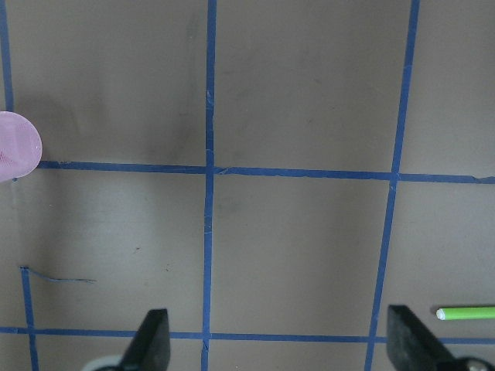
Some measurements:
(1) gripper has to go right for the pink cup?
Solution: nope
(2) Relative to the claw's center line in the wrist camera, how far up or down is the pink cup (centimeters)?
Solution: 8.5 centimeters up
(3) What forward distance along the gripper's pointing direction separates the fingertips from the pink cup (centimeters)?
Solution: 25.8 centimeters
